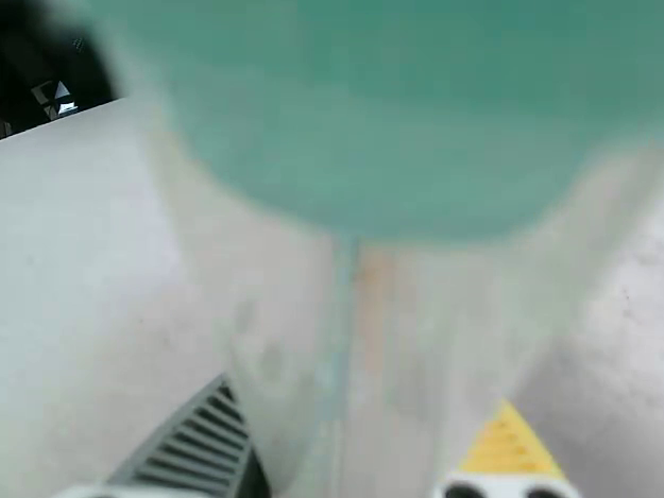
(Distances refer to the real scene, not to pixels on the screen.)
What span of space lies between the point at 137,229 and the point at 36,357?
0.297 ft

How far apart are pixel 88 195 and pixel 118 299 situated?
0.319ft

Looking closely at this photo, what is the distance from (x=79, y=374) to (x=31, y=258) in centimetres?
9.7

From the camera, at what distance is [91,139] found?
1.193ft

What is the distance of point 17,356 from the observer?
248 mm

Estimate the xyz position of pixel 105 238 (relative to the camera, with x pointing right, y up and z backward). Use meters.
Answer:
(-0.139, 0.007, -0.296)

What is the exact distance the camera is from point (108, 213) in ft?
1.017

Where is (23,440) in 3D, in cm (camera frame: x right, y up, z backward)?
(-14.1, -8.8, -21.9)

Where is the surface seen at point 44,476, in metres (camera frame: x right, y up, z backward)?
(-0.125, -0.099, -0.207)

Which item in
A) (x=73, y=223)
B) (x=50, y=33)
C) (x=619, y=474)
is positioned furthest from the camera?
(x=50, y=33)

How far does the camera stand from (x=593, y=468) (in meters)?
0.186

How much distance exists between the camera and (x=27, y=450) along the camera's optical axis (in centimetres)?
21.5

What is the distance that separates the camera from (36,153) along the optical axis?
35.9cm

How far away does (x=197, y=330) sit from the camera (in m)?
0.246

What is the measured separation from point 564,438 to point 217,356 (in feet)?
0.506

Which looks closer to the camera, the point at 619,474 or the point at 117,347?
the point at 619,474

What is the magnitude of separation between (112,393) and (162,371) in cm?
2.5

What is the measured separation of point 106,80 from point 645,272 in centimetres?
53.1

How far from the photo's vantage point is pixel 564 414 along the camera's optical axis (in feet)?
0.657

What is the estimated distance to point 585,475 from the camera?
0.185 m

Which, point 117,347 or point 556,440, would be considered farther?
point 117,347

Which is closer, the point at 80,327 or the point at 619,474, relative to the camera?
the point at 619,474

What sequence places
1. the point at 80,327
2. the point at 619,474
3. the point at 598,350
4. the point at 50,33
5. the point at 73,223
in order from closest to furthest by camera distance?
1. the point at 619,474
2. the point at 598,350
3. the point at 80,327
4. the point at 73,223
5. the point at 50,33
